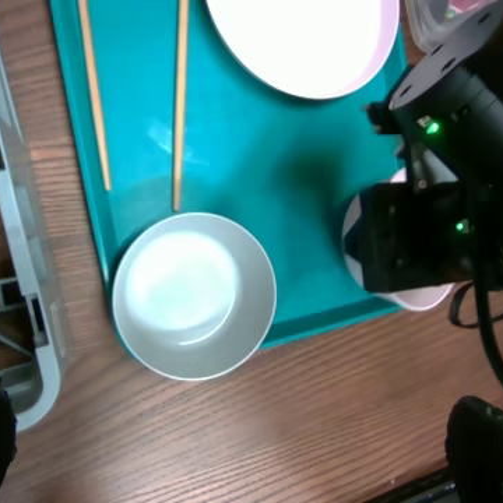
the thin wooden chopstick at column 94, row 70 side relative to gripper (left/right) ... Left
the teal tray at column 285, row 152 side relative to gripper (left/right) ... Right
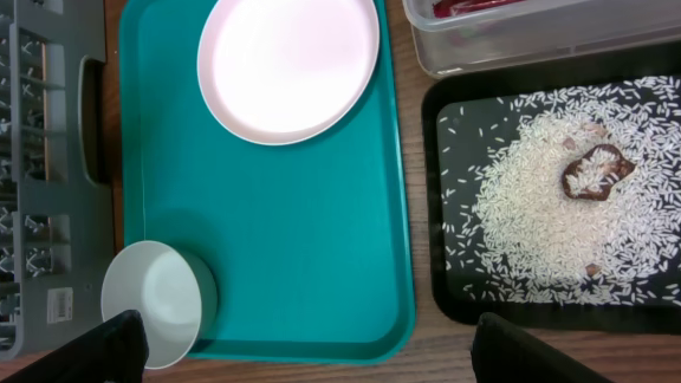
the black tray at column 659, row 59 side relative to gripper (left/right) ... Right
the grey dish rack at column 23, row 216 side relative to gripper (left/right) ... Left
